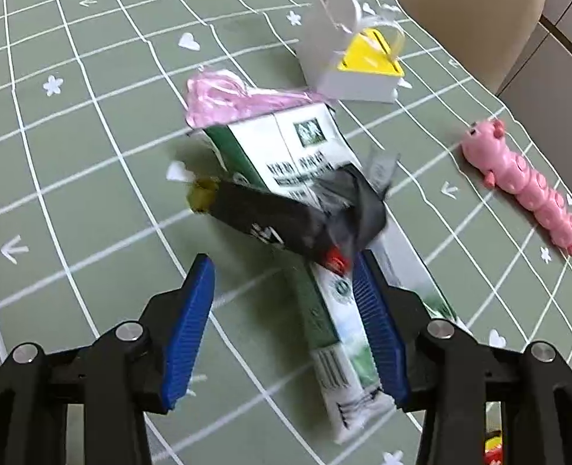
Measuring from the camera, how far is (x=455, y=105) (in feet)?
0.918

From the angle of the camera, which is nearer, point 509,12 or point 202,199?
point 202,199

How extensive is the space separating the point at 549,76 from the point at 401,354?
3.211 feet

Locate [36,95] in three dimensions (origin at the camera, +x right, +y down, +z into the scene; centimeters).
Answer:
(-15.8, -7.9, 17.6)

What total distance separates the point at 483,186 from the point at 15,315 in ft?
1.003

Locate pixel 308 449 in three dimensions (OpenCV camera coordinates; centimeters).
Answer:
(1.0, 10.1, 14.5)

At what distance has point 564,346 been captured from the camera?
0.670ft

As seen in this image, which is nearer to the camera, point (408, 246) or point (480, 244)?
point (408, 246)

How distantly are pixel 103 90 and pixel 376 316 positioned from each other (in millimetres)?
200

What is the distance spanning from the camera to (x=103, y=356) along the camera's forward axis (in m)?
0.068

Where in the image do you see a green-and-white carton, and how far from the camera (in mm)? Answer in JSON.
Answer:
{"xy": [315, 176], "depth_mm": 159}

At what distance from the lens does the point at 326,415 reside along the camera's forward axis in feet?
0.503

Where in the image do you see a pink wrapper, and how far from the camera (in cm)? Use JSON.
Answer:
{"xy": [220, 97], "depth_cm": 21.1}

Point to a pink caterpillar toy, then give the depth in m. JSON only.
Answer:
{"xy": [524, 183], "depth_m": 0.232}

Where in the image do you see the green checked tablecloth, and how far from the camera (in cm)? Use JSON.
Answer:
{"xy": [61, 129], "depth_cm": 17.3}

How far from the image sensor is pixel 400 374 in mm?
73

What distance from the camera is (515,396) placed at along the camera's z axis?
6.5 cm

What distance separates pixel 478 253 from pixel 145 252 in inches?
7.88

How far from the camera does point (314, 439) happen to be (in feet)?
0.482

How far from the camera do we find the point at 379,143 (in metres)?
0.232

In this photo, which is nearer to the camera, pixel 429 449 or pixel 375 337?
pixel 429 449

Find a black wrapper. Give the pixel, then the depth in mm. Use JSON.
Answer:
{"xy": [285, 221], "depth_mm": 132}
